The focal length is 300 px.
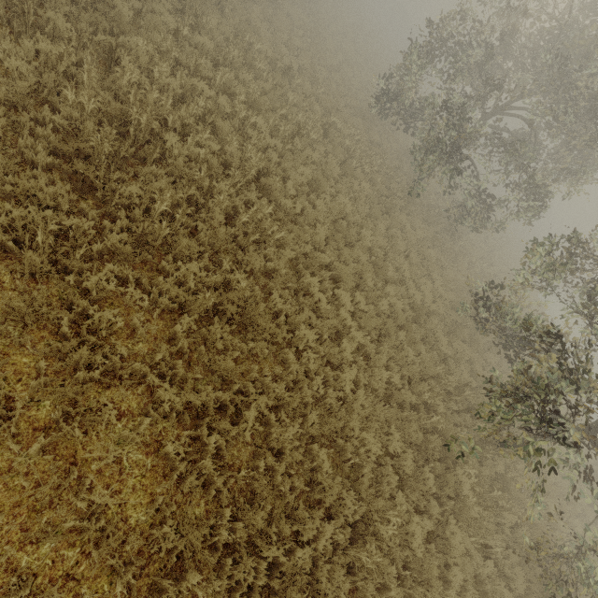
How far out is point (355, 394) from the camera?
697cm

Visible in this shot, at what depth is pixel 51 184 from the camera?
5.17 m

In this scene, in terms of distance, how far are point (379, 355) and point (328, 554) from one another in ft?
15.5

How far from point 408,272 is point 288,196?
18.1ft

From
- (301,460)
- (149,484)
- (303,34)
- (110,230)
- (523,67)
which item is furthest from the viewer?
(303,34)

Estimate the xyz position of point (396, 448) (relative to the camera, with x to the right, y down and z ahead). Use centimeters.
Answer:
(241, 370, 739)

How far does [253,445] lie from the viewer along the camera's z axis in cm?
525

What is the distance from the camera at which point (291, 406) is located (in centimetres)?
570

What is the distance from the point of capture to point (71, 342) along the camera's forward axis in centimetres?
409

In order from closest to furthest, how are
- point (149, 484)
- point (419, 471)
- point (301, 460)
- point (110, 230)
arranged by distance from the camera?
point (149, 484), point (110, 230), point (301, 460), point (419, 471)

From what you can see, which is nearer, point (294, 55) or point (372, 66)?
point (294, 55)

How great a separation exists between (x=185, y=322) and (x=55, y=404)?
2.04m

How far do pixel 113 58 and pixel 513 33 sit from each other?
17.1 metres

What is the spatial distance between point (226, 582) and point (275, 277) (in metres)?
5.66

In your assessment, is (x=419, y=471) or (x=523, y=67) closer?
(x=419, y=471)

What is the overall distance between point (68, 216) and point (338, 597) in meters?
7.79

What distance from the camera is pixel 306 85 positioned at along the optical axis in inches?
543

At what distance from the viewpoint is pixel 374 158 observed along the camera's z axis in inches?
568

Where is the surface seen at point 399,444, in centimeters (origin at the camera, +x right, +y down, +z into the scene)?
(231, 334, 688)

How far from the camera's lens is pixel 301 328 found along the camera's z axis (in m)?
6.67

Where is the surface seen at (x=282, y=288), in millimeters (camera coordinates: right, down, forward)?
(-414, -272, 7574)

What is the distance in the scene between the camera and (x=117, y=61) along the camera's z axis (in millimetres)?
7031
